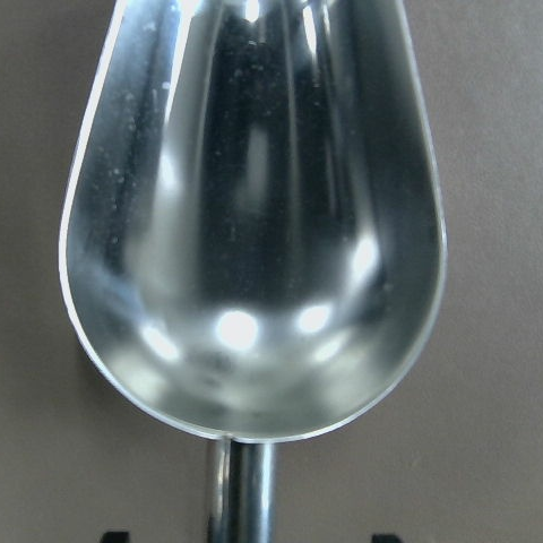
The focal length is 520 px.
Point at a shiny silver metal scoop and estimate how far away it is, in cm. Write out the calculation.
Pixel: (252, 236)
Edge pixels: (60, 270), (444, 270)
Size in pixels = 444 − 60 = 384 px
Real size ≈ 11.4 cm
Depth = focal length × real size / size in pixels = 520 × 11.4 / 384 = 15.4 cm
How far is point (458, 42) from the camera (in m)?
0.171
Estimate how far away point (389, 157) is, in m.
0.161
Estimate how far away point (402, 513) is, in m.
0.183
